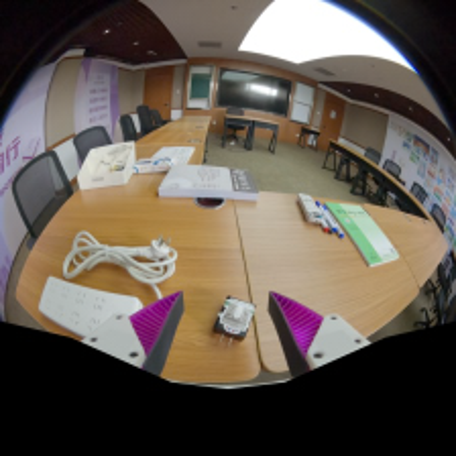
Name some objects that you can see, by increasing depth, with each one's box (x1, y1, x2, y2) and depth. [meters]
white power strip: [305, 314, 370, 368], 0.069 m
green book: [326, 204, 399, 267], 0.390 m
white box: [77, 140, 136, 189], 0.480 m
thick white book: [159, 165, 259, 202], 0.511 m
black mesh chair: [120, 114, 140, 142], 1.471 m
black mesh chair: [136, 104, 159, 136], 1.930 m
black mesh chair: [151, 110, 171, 126], 2.310 m
black mesh chair: [350, 147, 381, 195], 2.572 m
black mesh chair: [226, 108, 246, 142], 3.705 m
large black screen: [218, 69, 291, 116], 3.966 m

